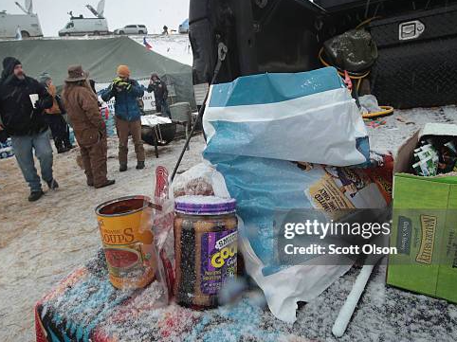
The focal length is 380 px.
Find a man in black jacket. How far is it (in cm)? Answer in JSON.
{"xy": [22, 121], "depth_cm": 475.5}
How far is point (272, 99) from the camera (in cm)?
154.0
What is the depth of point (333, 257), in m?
1.59
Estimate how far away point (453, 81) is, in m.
3.35
